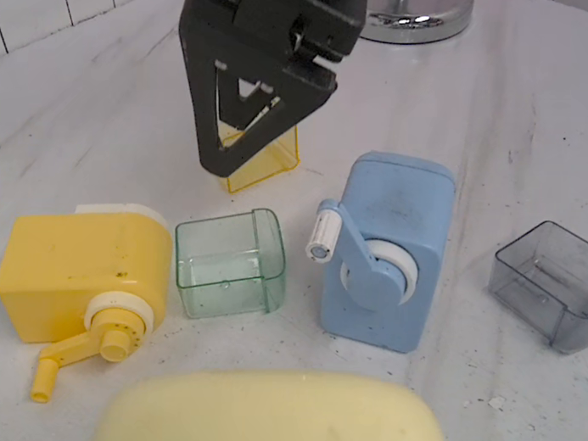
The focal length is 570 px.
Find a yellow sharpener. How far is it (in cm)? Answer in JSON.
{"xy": [85, 267], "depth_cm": 28.7}
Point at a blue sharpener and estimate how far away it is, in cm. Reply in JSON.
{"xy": [379, 236], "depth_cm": 25.6}
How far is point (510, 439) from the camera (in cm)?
27.5
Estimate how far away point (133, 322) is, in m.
0.287
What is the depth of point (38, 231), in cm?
30.2
